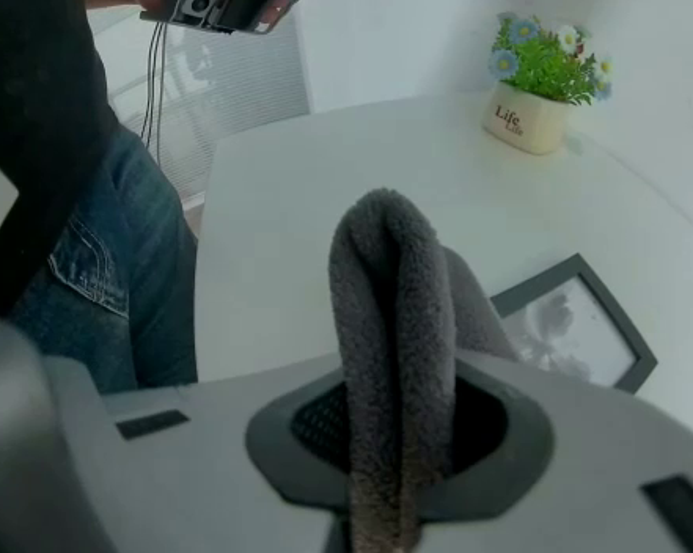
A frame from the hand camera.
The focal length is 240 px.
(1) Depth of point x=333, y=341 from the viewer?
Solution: 15.7 cm.
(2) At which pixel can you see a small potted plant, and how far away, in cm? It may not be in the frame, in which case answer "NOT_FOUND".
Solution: x=544, y=90, 16.8 cm
